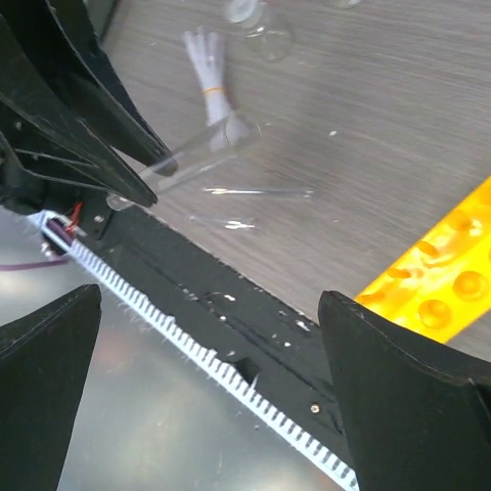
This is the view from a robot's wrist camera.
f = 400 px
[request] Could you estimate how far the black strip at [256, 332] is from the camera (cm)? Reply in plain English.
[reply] That's 47.0 cm.
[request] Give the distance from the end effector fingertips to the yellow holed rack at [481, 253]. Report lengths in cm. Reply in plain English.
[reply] The yellow holed rack is 23.5 cm away.
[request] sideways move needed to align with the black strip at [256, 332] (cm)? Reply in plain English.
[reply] Around 5.0 cm to the right.
